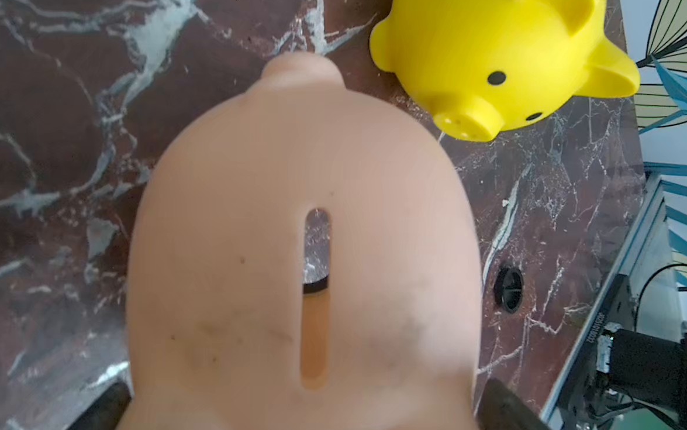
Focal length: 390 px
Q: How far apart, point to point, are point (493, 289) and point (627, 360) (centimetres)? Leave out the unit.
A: 22.1
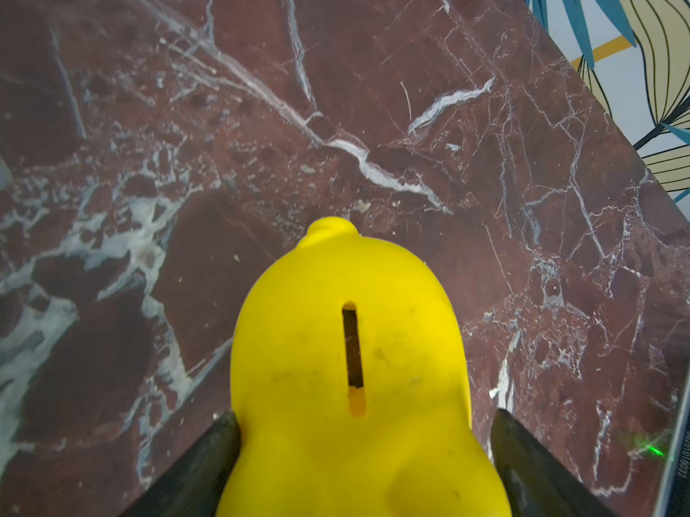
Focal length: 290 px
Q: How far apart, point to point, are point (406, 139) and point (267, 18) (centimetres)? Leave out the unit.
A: 13.5
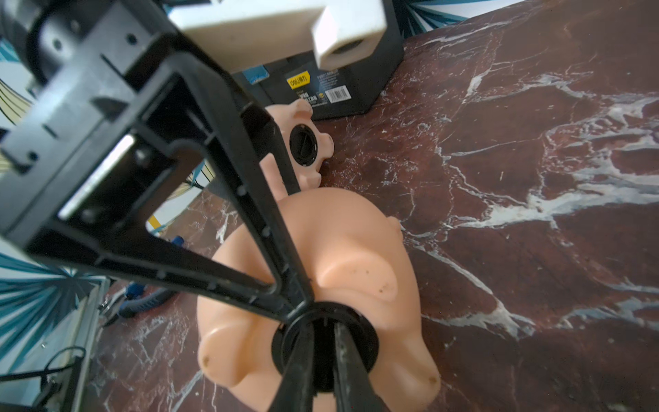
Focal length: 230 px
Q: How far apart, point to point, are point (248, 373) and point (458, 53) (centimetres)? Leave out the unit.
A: 38.8
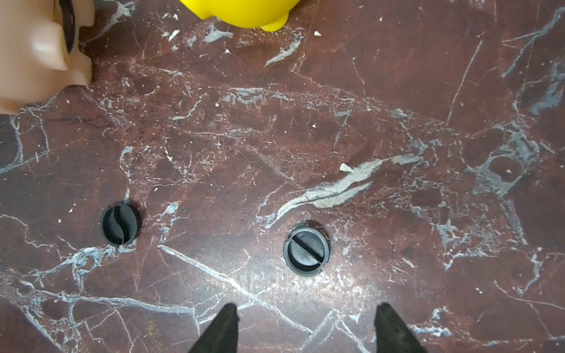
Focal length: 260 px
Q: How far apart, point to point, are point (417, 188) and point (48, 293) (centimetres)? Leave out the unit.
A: 34.1
